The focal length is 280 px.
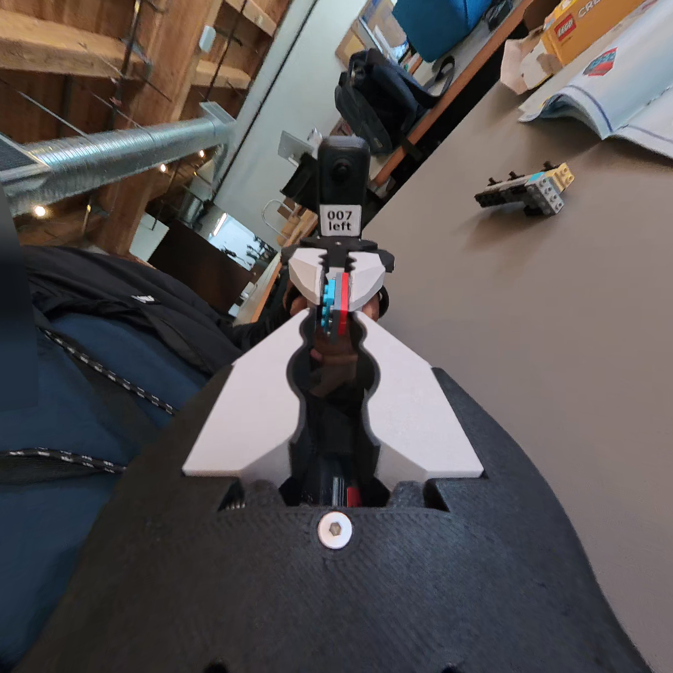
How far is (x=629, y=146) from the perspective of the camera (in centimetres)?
19.6

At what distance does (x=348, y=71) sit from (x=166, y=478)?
110.0cm

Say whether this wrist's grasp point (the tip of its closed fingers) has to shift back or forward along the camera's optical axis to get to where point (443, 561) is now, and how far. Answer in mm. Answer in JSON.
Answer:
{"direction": "back", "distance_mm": 106}

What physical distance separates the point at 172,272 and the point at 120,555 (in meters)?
2.59

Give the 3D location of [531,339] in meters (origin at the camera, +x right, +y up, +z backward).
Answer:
(0.122, -0.002, -0.177)

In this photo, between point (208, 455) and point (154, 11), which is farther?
point (154, 11)

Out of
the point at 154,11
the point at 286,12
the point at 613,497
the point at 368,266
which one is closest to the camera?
the point at 613,497

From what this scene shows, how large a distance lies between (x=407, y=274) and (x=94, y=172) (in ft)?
12.27

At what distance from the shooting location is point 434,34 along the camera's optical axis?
1.11m

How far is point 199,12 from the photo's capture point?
131.59 inches

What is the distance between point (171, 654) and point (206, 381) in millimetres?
291

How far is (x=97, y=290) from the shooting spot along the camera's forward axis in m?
0.30

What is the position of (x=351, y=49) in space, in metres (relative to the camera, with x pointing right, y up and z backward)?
(0.250, 4.926, -4.854)

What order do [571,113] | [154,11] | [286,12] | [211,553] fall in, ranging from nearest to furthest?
1. [211,553]
2. [571,113]
3. [154,11]
4. [286,12]

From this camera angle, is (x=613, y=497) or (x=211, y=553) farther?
(x=613, y=497)

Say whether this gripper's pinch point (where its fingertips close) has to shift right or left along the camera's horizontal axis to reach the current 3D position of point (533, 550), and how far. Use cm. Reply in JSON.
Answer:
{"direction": "right", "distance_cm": 3.8}

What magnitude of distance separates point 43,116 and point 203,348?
4.63 metres

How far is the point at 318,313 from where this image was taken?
15.8cm

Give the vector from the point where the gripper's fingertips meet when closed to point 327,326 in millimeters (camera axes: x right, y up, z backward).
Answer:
(-3, -9, 10)

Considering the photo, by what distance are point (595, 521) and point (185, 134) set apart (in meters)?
5.32

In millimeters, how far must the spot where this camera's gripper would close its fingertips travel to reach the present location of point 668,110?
248

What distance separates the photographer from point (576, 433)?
0.13 meters

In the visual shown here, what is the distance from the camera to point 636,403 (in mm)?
123

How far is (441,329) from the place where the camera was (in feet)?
0.81

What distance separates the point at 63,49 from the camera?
2502mm

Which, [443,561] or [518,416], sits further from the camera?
[518,416]

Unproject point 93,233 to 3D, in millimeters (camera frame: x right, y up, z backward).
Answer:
(-4036, 1712, -4682)
